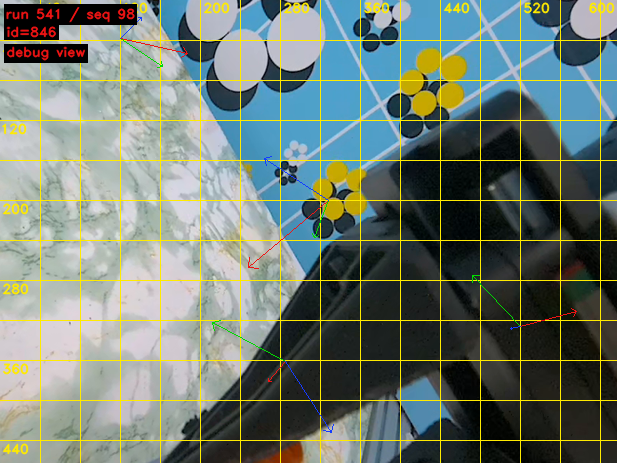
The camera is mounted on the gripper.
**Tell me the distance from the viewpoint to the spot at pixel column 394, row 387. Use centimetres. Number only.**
10.8

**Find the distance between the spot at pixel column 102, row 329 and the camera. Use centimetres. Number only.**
29.5

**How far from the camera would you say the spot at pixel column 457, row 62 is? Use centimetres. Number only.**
70.4

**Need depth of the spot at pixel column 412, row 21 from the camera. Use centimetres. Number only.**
70.8

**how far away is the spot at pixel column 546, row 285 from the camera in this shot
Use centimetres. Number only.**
10.6

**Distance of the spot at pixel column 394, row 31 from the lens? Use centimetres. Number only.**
71.4

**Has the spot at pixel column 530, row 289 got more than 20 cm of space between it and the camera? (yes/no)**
no

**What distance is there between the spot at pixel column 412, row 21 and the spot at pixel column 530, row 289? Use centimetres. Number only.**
65.8

